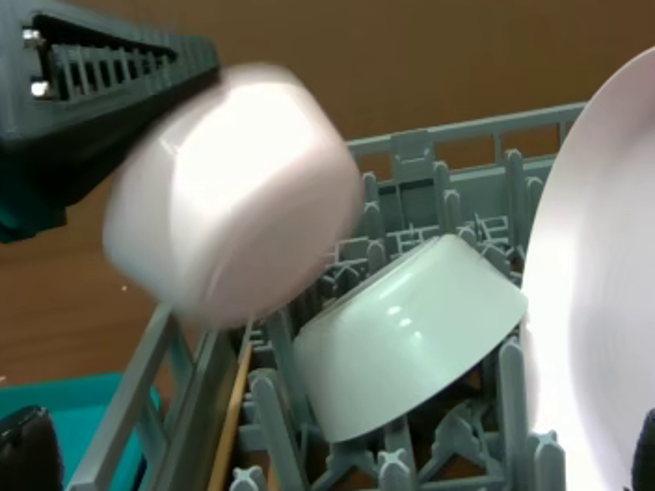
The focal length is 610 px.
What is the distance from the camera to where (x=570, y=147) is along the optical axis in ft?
0.879

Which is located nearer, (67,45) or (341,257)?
(67,45)

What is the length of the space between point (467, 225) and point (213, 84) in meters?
0.304

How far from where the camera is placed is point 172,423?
286 millimetres

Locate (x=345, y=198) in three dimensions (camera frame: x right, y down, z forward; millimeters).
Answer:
(7, -18, 220)

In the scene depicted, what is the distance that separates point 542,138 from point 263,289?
341 mm

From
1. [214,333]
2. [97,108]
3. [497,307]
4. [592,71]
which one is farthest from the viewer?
[592,71]

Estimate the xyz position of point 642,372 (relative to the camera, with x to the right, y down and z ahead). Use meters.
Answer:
(0.125, 0.051, 0.237)

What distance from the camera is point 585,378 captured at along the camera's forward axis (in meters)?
0.266

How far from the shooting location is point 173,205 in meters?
0.202

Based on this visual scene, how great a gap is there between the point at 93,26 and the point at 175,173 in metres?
0.060

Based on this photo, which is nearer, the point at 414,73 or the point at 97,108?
the point at 97,108

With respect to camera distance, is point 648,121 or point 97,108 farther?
point 648,121

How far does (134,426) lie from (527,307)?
0.170 m

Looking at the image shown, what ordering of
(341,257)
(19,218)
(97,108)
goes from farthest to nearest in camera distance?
(341,257) → (19,218) → (97,108)

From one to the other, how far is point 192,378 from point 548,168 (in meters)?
0.316

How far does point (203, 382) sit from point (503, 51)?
412 mm

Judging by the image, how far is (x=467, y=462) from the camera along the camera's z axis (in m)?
0.301

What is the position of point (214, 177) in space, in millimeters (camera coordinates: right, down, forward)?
(-37, -23, 200)

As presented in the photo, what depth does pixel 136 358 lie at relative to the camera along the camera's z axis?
0.274 m

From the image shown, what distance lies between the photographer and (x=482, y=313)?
0.243 meters

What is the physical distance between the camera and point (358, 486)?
0.301 meters

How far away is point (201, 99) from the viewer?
21.7 centimetres
